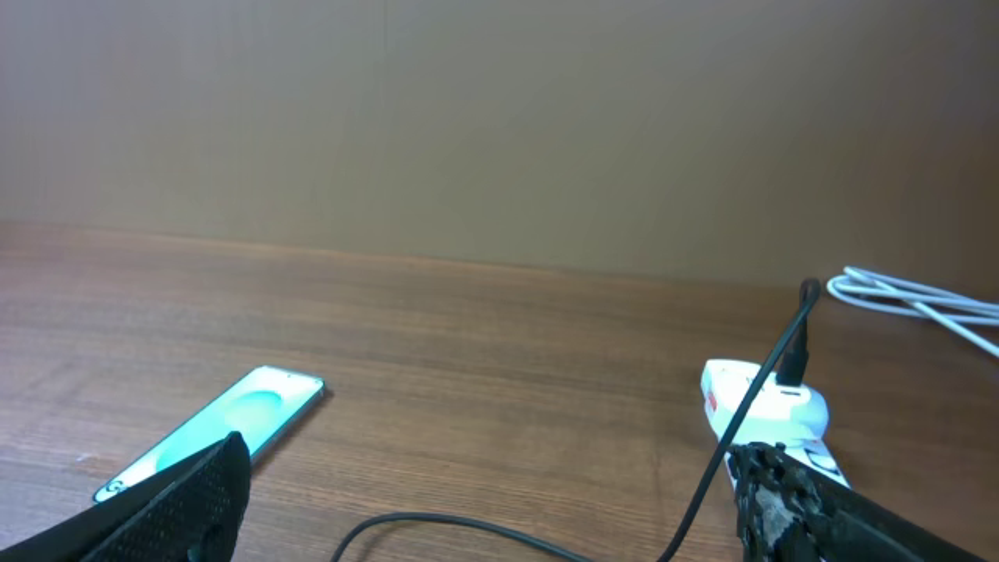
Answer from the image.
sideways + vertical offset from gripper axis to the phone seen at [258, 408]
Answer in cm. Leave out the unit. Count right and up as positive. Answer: (-17.6, -16.9)
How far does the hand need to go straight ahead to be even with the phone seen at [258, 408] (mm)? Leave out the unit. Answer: 226
